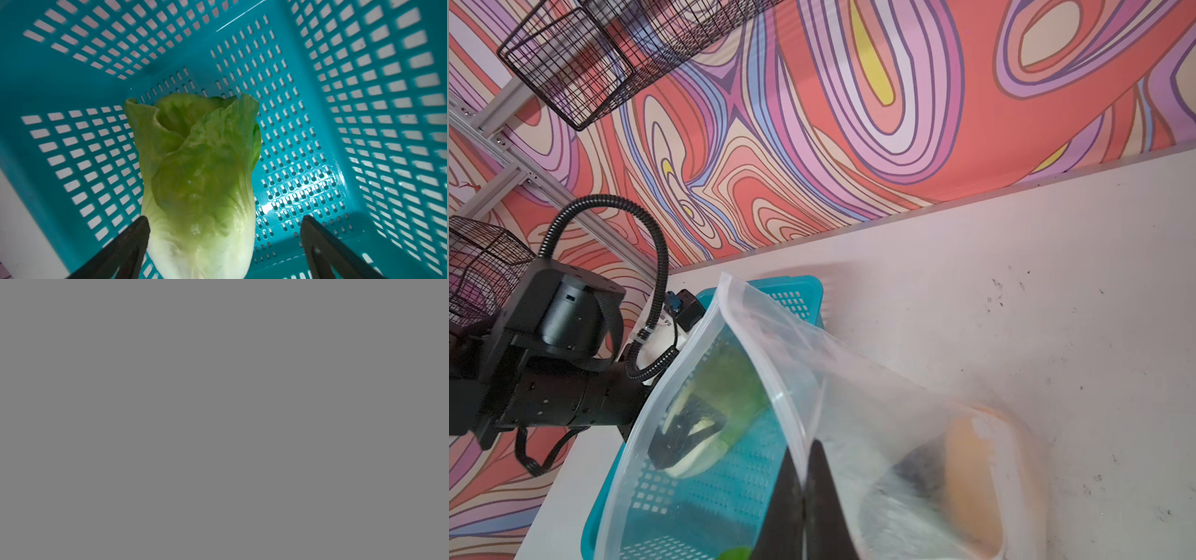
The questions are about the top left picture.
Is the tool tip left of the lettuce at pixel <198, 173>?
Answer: no
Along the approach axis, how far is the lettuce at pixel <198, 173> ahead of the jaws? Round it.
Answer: I'd say 0.02 meters.
